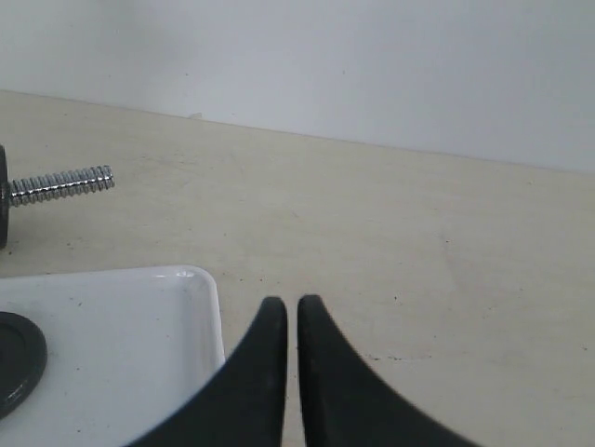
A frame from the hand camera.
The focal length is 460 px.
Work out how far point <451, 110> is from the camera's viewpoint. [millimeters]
636 mm
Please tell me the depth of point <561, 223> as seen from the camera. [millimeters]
541 mm
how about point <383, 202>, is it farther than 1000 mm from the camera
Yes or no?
no
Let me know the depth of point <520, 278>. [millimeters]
447 mm
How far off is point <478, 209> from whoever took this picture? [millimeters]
550 mm
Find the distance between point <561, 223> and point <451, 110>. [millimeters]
204 mm
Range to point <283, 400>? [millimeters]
72 mm
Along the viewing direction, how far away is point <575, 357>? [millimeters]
369 mm
